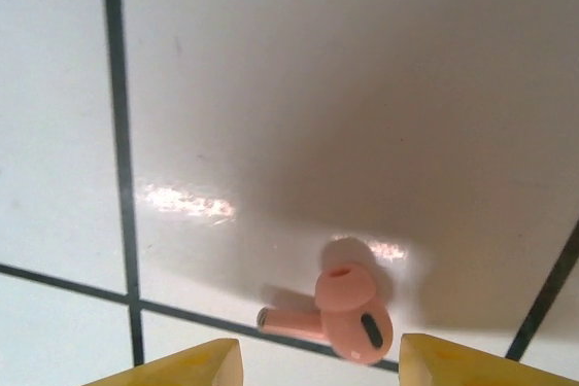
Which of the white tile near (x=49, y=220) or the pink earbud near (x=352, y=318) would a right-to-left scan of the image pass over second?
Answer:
The white tile
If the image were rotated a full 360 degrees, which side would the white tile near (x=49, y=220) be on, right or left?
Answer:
Left
